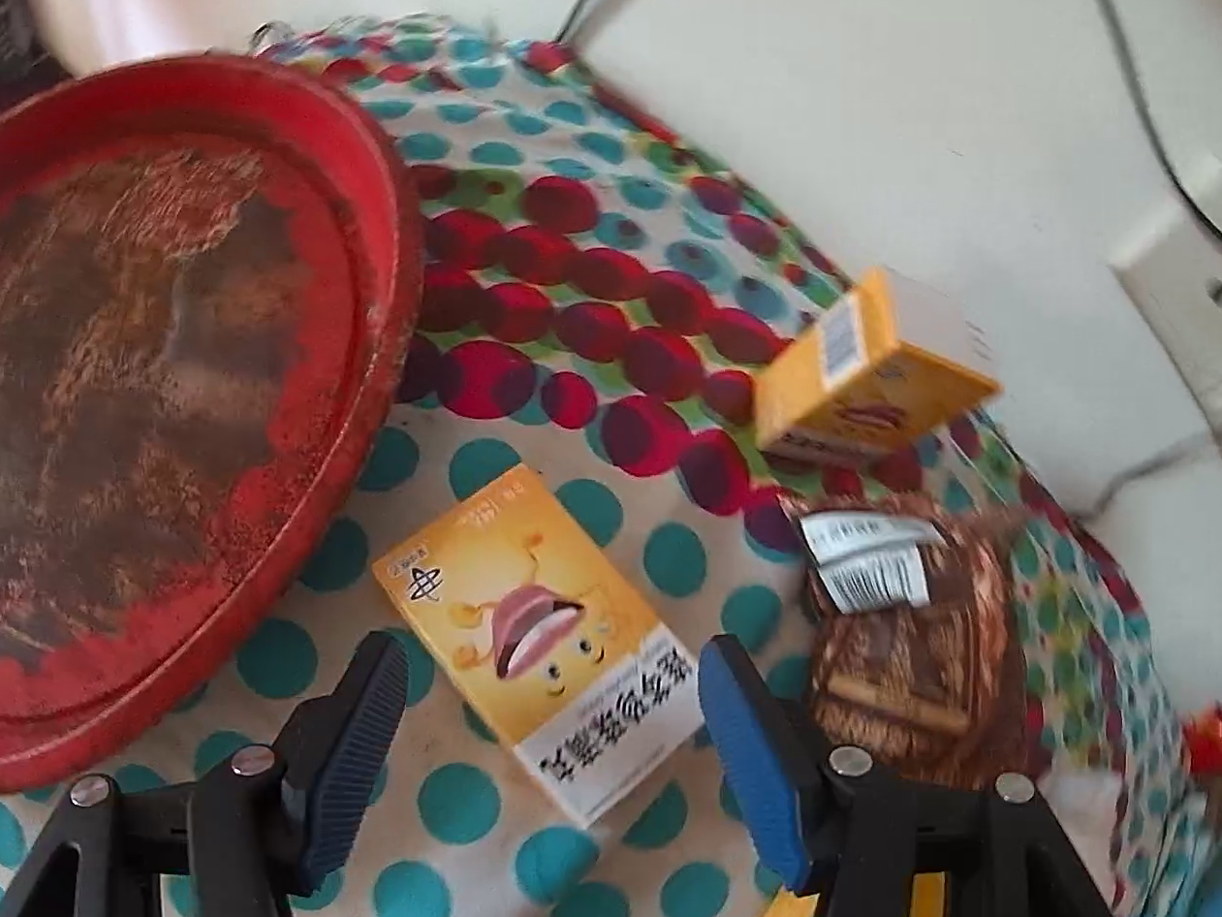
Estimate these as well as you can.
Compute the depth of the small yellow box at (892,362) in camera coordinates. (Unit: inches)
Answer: Around 5.8 in.
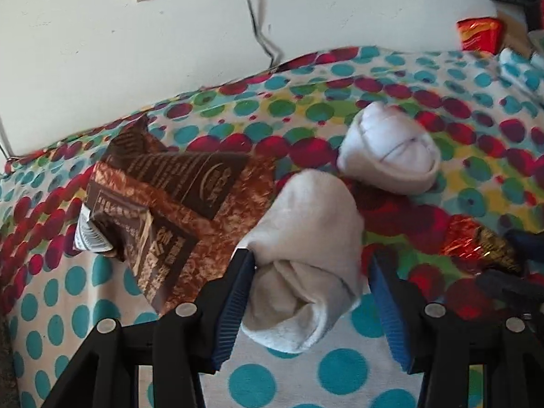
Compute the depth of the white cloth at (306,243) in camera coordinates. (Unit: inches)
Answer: Around 4.4 in.
